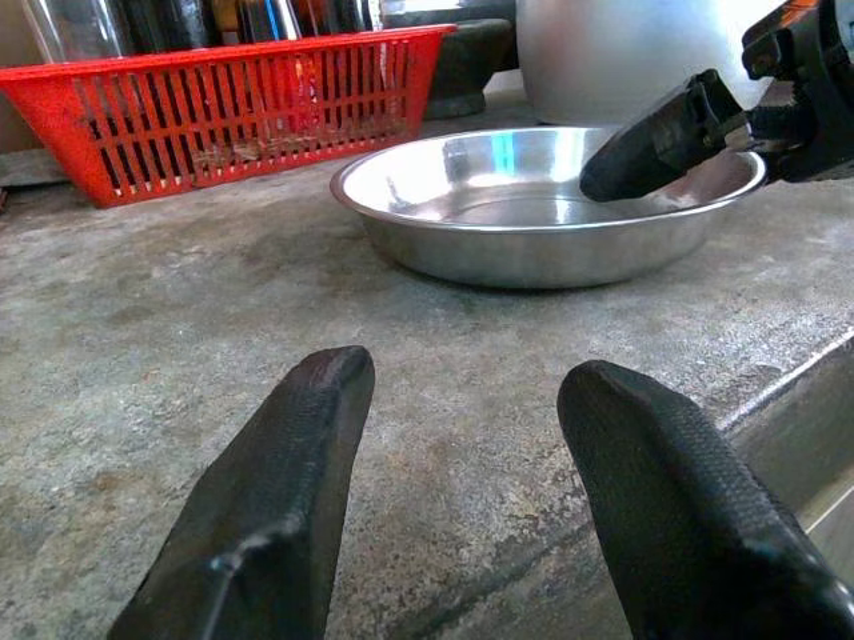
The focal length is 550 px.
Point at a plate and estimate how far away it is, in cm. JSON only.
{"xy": [534, 200], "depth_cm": 27.6}
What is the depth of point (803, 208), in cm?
24.4
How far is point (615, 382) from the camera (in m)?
0.090
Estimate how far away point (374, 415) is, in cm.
14.0
